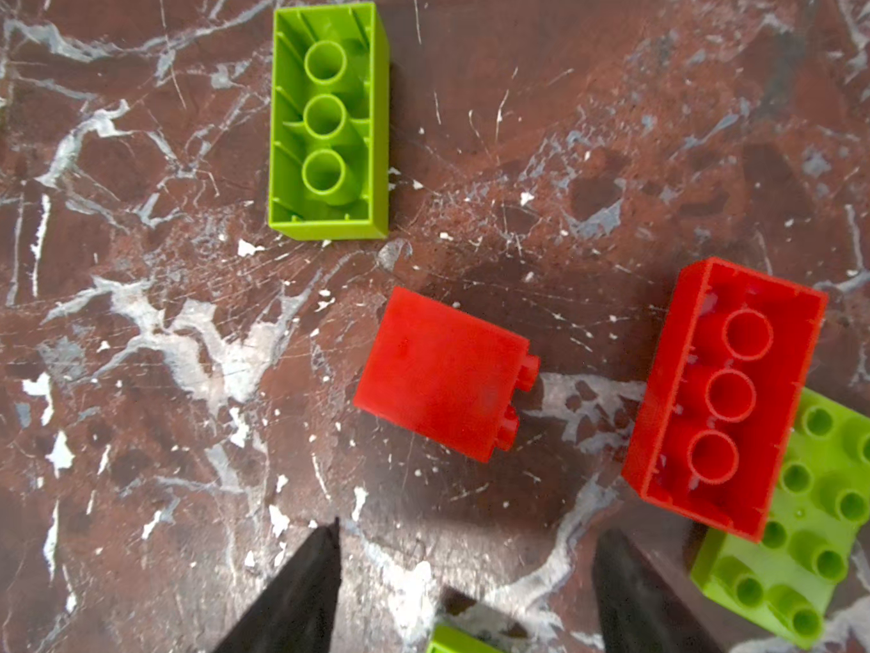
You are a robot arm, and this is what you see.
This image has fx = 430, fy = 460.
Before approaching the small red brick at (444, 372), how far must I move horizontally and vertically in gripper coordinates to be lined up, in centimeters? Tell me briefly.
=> You'd move 0.3 centimetres left and 2.1 centimetres up.
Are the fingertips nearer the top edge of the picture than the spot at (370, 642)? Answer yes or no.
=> Yes.
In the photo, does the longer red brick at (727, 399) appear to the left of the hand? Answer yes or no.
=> no
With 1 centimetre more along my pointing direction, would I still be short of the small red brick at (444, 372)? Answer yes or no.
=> yes
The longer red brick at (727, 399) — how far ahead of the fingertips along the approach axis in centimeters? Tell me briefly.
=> About 3.3 centimetres along the axis.
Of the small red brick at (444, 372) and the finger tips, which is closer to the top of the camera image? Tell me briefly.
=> The small red brick at (444, 372) is closer to the top edge than the finger tips.
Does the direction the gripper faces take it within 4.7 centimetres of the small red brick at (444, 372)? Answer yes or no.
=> yes
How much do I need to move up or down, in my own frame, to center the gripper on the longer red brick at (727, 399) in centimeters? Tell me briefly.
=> Estimate: 1.1 centimetres up.
